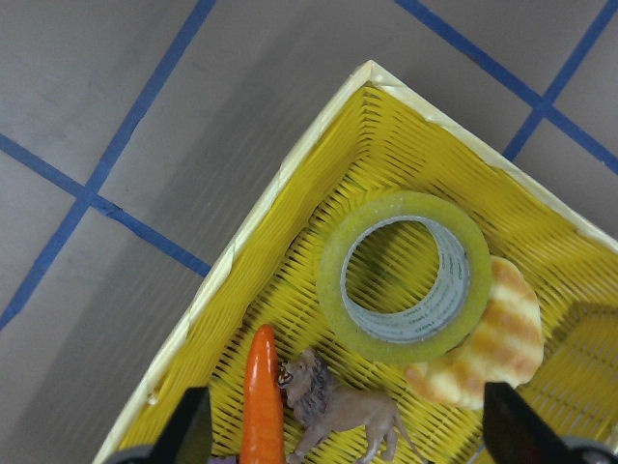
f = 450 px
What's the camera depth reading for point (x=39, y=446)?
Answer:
340 millimeters
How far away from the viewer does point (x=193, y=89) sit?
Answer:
307 millimeters
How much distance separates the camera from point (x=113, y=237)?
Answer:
319 millimeters
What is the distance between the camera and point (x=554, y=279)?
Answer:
326 millimeters
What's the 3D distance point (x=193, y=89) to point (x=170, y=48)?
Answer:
30 millimeters
